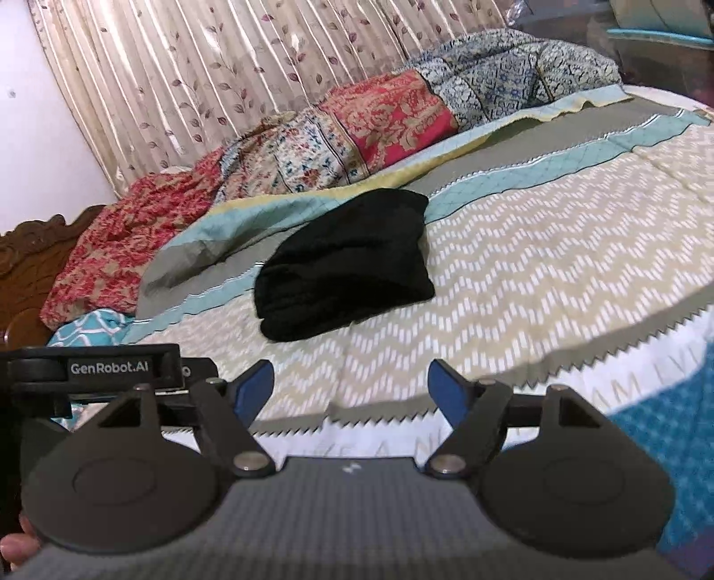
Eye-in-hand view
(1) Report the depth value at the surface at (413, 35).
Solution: I'd say 97.1 centimetres.
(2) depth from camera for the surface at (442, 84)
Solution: The surface at (442, 84) sits about 62.5 centimetres away.
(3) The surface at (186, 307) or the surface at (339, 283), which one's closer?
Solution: The surface at (339, 283) sits closer.
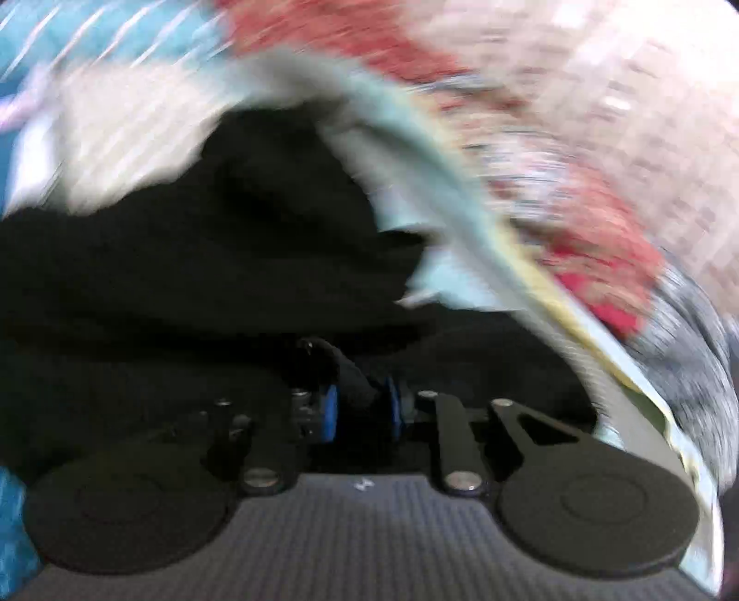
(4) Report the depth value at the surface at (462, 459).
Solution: I'd say 6.1 centimetres.
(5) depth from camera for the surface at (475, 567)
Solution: The surface at (475, 567) sits about 3.4 centimetres away.
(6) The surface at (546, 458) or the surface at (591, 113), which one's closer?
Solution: The surface at (546, 458) sits closer.
